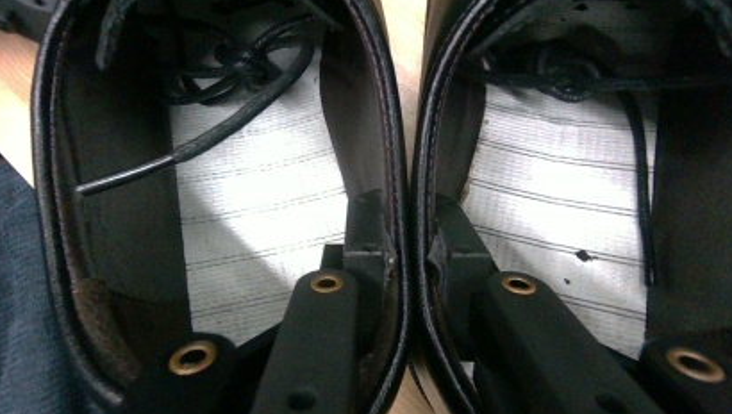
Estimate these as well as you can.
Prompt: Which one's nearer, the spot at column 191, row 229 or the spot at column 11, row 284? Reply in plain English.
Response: The spot at column 191, row 229.

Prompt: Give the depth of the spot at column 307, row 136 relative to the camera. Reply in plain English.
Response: Looks like 17.0 centimeters.

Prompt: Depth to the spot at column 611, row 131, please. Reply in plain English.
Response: I'd say 15.8 centimeters.

